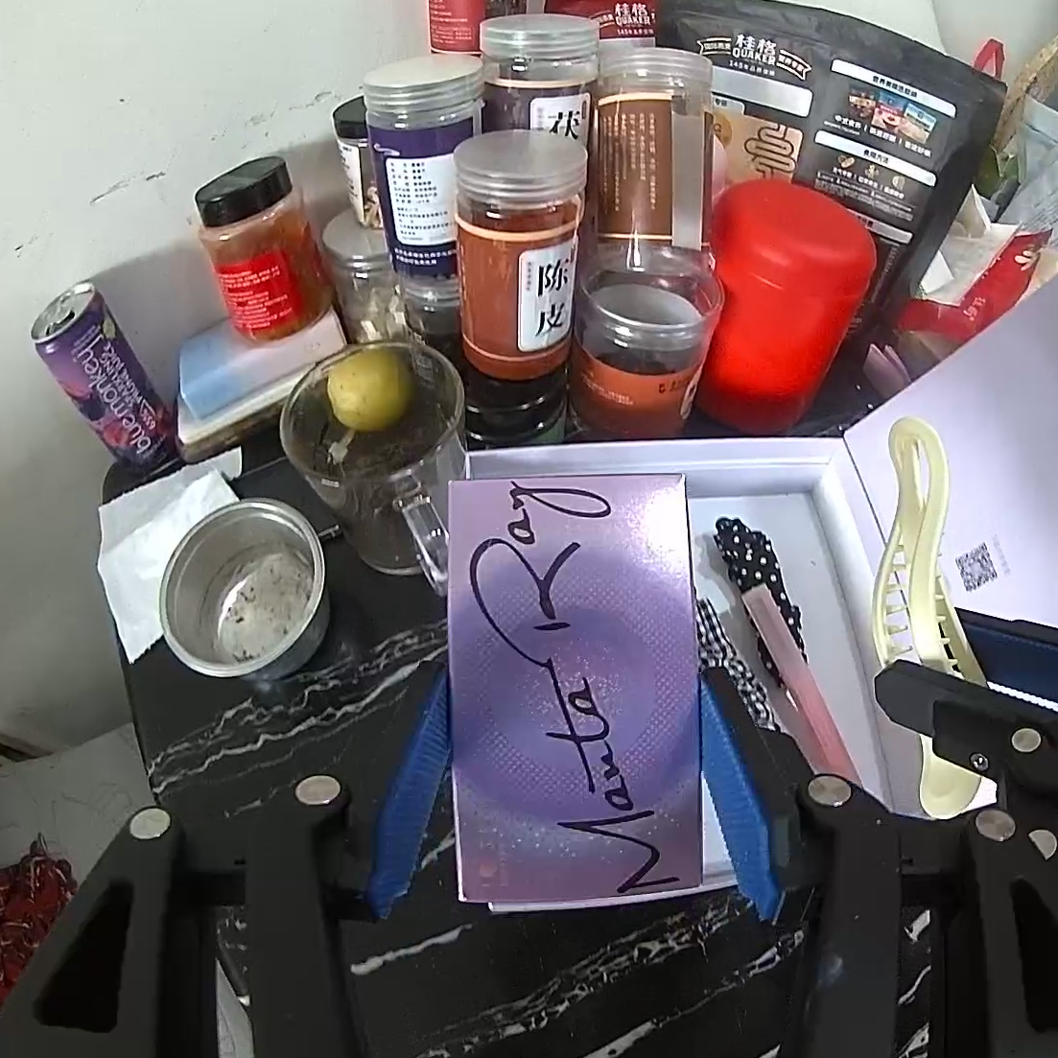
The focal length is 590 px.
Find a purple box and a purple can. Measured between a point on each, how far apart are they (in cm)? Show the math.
Purple box: pixel (572, 643), depth: about 11.1 cm
Purple can: pixel (77, 335), depth: about 24.7 cm
Offset across the image: about 32.3 cm
Depth offset = 24.7 - 11.1 = 13.6 cm
Total distance = sqrt(offset across the image^2 + depth offset^2) = sqrt(32.3^2 + 13.6^2) = 35.0 cm
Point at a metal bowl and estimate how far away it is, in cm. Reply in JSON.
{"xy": [242, 591], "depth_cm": 31.1}
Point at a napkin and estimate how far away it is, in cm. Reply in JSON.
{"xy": [151, 517], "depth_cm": 31.6}
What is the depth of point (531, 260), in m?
0.24
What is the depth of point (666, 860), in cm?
10.2
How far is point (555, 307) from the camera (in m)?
0.27
